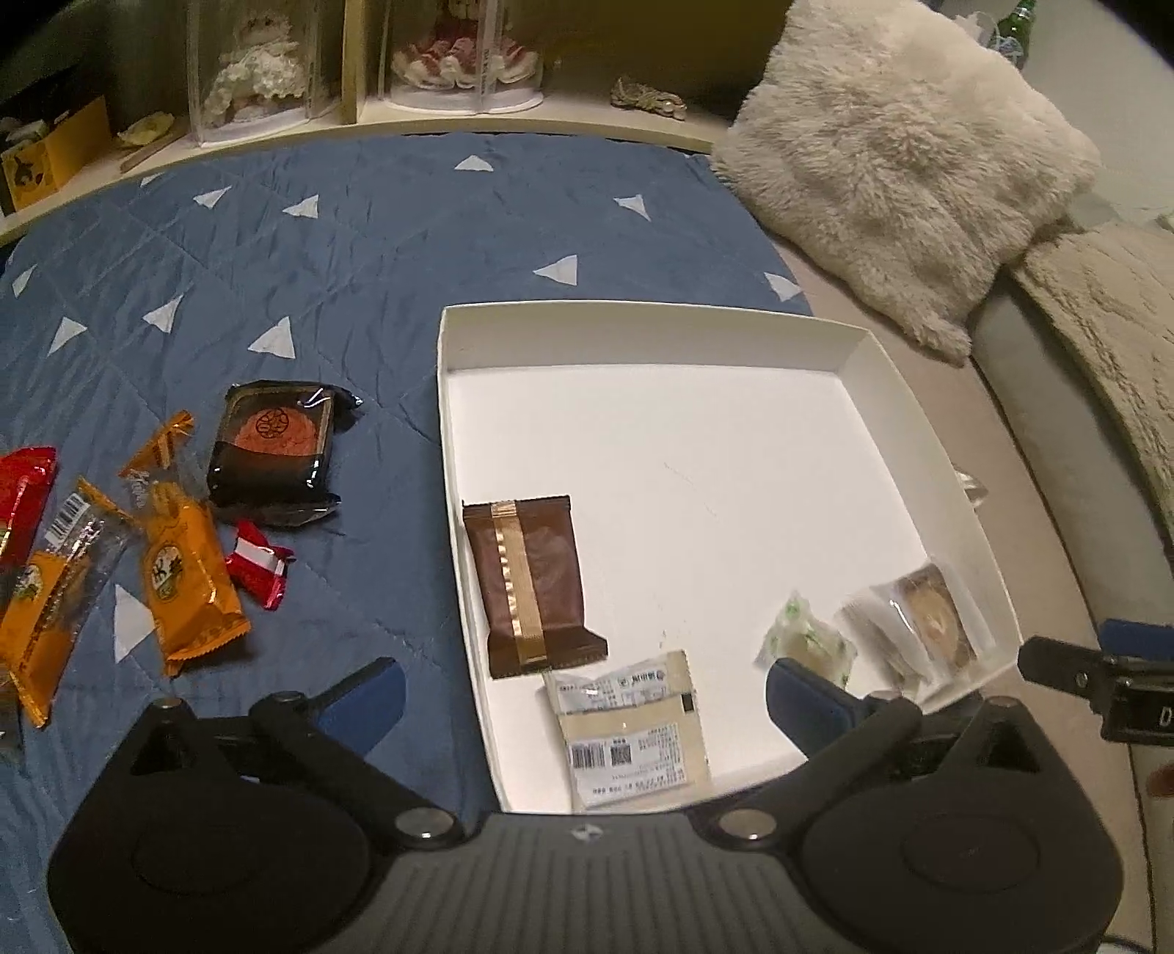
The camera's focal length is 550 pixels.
**With left and right reversed by mistake, which of the green-and-white candy at <808, 643> or the black-wrapped mooncake would be picked as 'the one on the right'?**
the black-wrapped mooncake

**Would light from a torch held at the small red candy at <257, 562> have to travel left or right across the picture to reach the green-and-white candy at <808, 643>?**
right

**If the two vertical halves of the frame changed places, would the black-wrapped mooncake be found to the right of the centre line?**
yes

